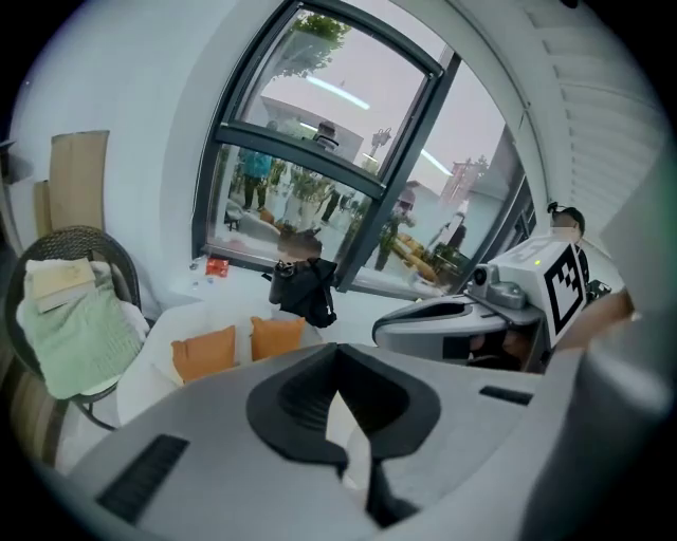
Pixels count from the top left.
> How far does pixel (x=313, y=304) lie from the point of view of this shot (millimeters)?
690 mm
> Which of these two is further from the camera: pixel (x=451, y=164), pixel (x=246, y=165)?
pixel (x=451, y=164)
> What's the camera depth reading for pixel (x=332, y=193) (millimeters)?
854 mm
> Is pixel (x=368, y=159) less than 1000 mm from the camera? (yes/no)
yes
